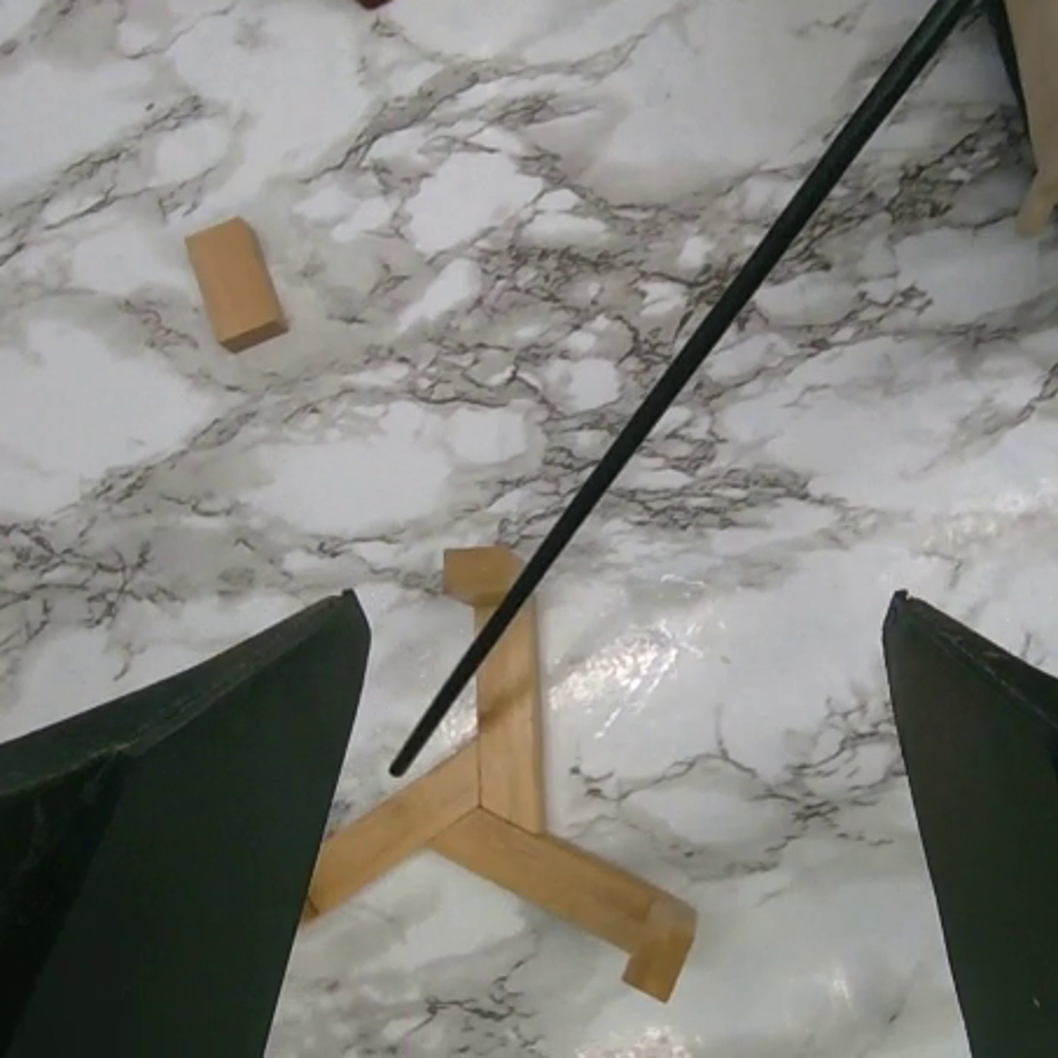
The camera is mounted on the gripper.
(1) If the small block at column 237, row 283 stays put and the wooden Y-piece at column 493, row 802 is nudged so they separate, which way is the wooden Y-piece at column 493, row 802 nudged, left or right, as the camera sees it?
A) right B) left
Solution: A) right
(2) If a tool sweeps the wooden Y-piece at column 493, row 802 leftward in the camera image, does the wooden Y-piece at column 493, row 802 get closer to the small block at column 237, row 283?
A) yes B) no
Solution: A) yes
(3) A scanner reads this picture one horizontal line at a time, beginning with the top line. Which of the wooden Y-piece at column 493, row 802 or the small block at column 237, row 283 does it reach first?
A) the small block B) the wooden Y-piece
Solution: A) the small block
